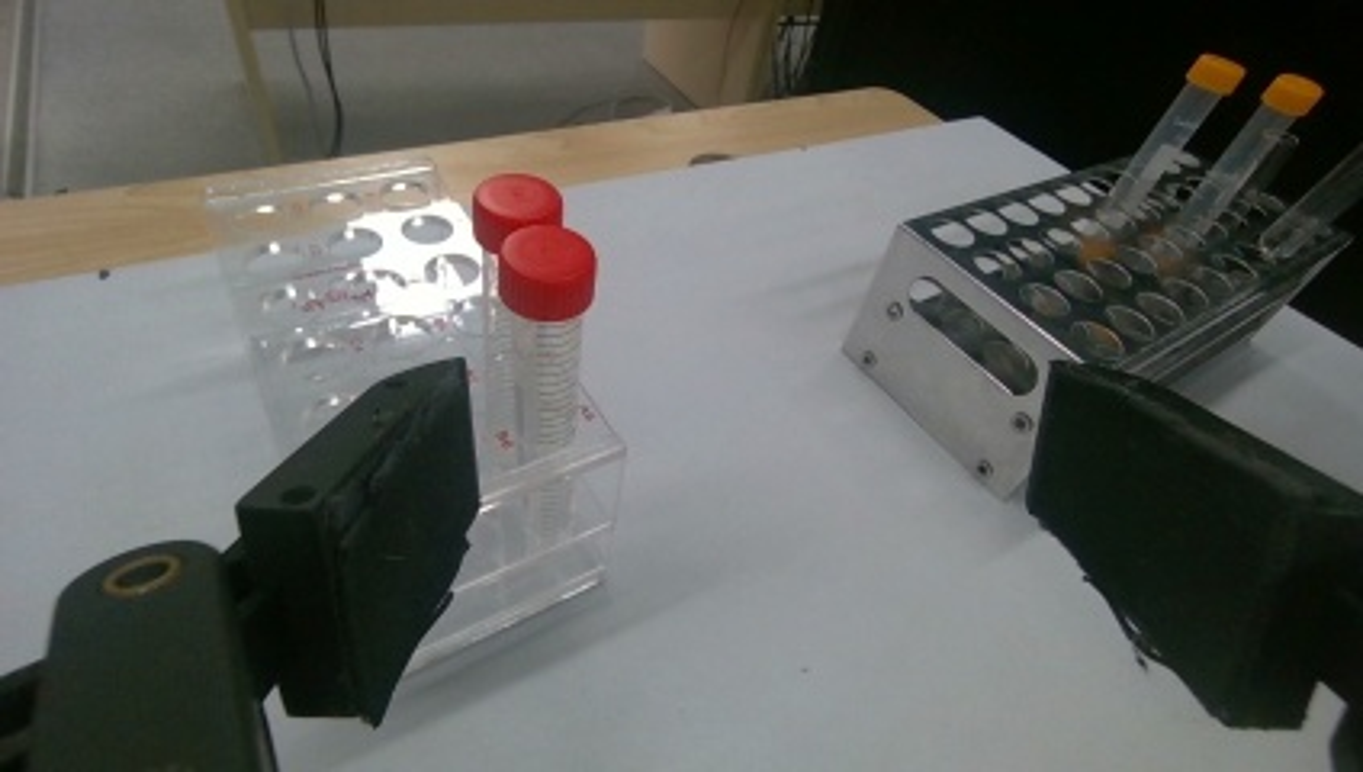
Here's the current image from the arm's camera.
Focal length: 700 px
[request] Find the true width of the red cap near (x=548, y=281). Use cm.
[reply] about 1.9 cm
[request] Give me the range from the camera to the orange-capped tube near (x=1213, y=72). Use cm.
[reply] about 32.6 cm
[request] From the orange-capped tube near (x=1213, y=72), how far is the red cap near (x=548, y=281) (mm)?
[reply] about 358 mm
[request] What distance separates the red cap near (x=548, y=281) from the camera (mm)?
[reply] about 142 mm
